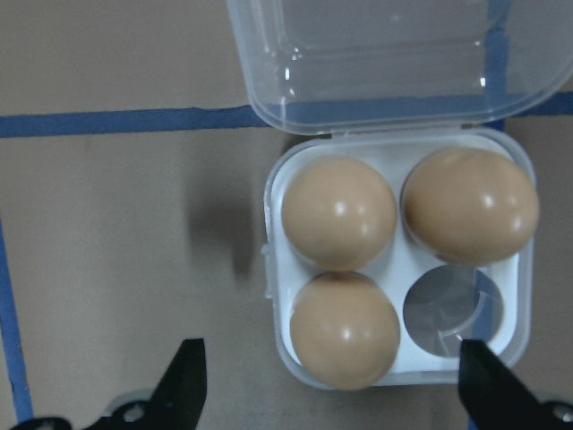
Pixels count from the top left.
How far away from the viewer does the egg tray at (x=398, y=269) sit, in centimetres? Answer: 16.9 centimetres
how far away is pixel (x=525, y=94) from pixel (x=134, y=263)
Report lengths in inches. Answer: 7.9 inches
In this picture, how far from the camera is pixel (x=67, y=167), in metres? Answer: 0.201 metres
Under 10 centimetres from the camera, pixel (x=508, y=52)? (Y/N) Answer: N
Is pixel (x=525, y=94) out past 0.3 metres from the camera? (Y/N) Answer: N
